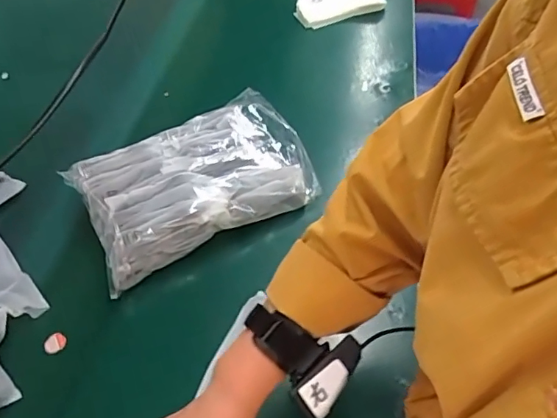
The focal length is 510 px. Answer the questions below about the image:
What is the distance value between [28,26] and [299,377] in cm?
125.9

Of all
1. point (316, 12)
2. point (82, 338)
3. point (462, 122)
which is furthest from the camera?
point (316, 12)

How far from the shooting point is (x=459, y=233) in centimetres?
26.8

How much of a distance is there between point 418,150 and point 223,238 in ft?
1.28

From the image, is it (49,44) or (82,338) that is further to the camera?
(49,44)

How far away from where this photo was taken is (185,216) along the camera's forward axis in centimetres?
63.2

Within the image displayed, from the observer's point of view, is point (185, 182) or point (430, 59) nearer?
point (185, 182)

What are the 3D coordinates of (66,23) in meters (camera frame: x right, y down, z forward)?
(-0.618, -0.539, 1.428)

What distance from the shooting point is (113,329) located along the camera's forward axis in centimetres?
63.4

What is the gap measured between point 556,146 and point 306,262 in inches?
9.94

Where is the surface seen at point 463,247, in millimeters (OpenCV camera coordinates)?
(93, 19, 262)

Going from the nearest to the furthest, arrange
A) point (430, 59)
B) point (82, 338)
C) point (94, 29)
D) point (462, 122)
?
point (462, 122), point (82, 338), point (94, 29), point (430, 59)

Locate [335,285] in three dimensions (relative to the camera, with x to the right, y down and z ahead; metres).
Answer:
(0.048, 0.065, 0.439)

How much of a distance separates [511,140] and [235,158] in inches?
19.72

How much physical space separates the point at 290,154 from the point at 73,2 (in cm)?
105.1

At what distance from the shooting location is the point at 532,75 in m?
0.23

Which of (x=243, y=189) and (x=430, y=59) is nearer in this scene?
(x=243, y=189)

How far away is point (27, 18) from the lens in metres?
1.26

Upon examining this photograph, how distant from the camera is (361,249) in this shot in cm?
41.0

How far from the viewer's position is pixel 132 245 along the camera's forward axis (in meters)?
0.61

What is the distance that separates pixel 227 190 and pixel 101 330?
234mm

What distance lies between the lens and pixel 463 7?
7.746 ft

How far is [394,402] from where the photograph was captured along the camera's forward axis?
524 millimetres
